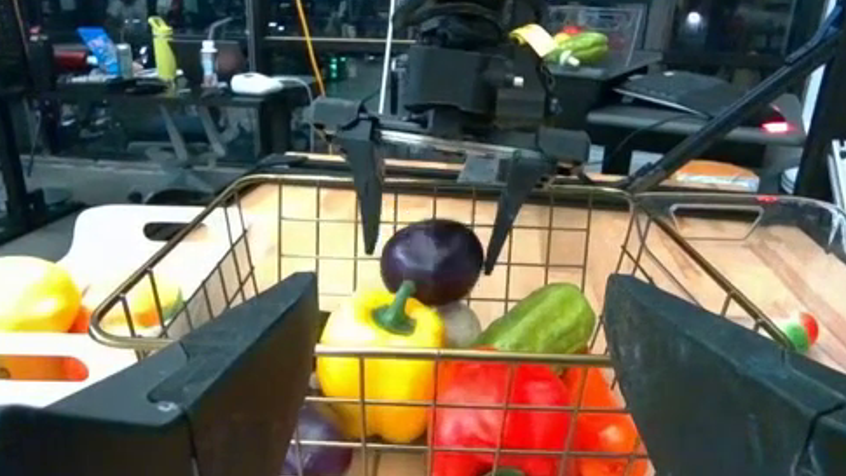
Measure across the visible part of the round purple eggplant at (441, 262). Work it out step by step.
Real span ~ 6.5 cm
Opposite edges: (381, 262), (482, 262)
Apparent span = 482 - 381 = 101 px
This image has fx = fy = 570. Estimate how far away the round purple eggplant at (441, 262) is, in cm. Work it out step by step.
Depth = focal length * real span / apparent span = 570 * 6.5 / 101 = 36.7 cm
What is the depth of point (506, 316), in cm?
36.8
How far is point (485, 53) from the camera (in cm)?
33.0
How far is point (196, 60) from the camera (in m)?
2.494
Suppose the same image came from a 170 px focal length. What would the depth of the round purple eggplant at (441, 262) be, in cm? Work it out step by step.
Depth = focal length * real span / apparent span = 170 * 6.5 / 101 = 10.9 cm
